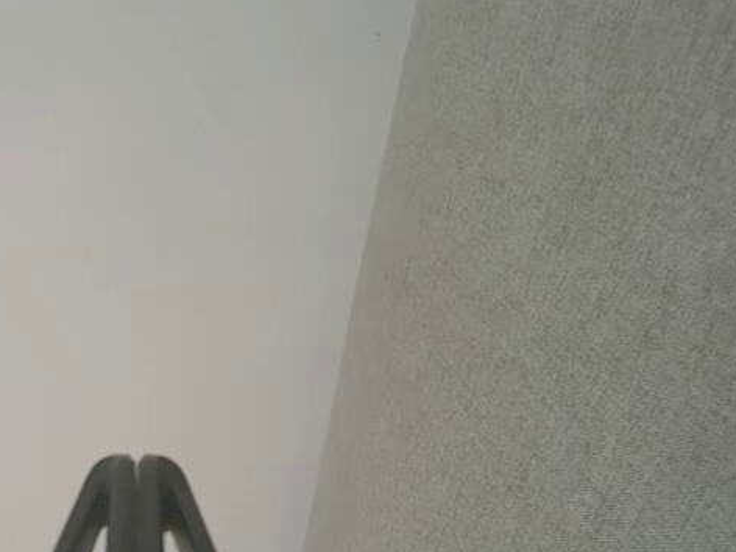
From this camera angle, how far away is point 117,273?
627 millimetres

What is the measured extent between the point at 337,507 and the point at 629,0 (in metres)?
0.29

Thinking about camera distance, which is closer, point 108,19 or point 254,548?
point 108,19

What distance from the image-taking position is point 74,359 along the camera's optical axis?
2.138ft

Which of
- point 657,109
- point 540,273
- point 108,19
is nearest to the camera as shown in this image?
point 657,109

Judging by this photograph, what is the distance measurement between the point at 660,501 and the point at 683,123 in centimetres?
8.7

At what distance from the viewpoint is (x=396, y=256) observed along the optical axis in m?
0.37

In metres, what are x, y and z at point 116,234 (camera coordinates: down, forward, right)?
(-0.036, 0.613, -0.201)

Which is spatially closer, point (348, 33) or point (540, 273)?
point (540, 273)

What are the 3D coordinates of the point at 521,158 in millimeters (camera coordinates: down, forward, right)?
(-36, 270, 45)

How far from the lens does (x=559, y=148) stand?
0.25 metres

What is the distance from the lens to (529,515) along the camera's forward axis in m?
0.25

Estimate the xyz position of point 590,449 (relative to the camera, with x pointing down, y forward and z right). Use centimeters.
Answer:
(4.7, 22.8, 5.7)

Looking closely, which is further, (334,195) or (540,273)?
(334,195)

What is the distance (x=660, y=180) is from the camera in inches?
8.35

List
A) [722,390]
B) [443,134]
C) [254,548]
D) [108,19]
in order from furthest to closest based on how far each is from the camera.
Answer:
[254,548], [108,19], [443,134], [722,390]

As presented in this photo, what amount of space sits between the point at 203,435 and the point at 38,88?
14.27 inches

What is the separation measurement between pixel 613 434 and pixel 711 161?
0.229 feet

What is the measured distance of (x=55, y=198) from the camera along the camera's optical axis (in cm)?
58.2

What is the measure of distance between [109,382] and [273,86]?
0.30m

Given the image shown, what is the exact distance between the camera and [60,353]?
0.64 m

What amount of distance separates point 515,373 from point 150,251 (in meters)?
0.43

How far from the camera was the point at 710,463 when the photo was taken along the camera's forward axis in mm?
191
